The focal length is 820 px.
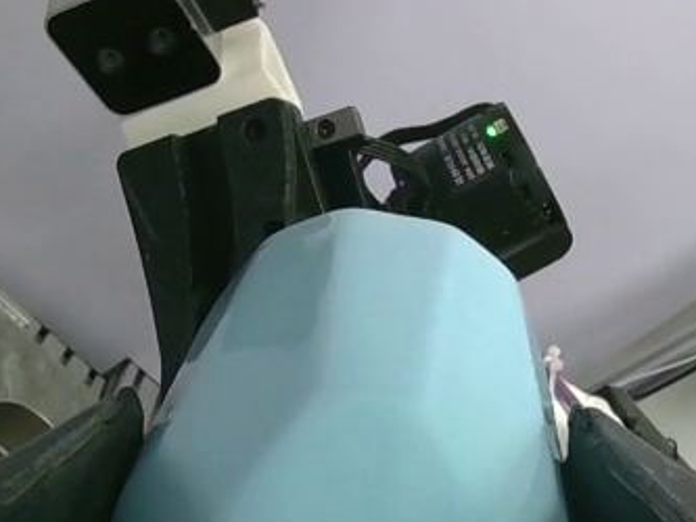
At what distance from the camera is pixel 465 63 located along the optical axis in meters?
0.684

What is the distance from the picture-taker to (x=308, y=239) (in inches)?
6.27

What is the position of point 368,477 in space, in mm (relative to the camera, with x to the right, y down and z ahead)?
(3, 28, 103)

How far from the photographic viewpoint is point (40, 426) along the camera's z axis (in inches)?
21.28

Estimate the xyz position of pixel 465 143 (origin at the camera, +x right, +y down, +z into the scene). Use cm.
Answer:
(4.5, -4.4, 31.2)

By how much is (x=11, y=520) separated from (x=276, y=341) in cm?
5.0

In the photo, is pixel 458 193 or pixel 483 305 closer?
pixel 483 305

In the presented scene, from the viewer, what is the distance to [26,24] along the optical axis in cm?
65.6

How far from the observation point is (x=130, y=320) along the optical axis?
0.783 m

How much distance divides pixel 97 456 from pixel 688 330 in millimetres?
739

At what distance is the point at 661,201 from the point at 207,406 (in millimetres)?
703

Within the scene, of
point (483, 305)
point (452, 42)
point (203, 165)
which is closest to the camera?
point (483, 305)

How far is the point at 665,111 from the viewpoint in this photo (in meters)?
0.712

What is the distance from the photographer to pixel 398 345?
12.5 cm

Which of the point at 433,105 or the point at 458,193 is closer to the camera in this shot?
the point at 458,193

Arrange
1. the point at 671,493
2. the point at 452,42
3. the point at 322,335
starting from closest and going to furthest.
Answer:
the point at 671,493 < the point at 322,335 < the point at 452,42

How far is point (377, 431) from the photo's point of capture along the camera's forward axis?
109mm

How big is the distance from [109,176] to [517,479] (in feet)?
2.135

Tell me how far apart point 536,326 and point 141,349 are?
0.388 m

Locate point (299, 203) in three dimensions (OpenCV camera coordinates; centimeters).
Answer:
(-1.3, -1.6, 23.2)

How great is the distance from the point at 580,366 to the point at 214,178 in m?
0.672

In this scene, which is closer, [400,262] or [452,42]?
[400,262]

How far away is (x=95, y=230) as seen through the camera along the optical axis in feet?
2.430
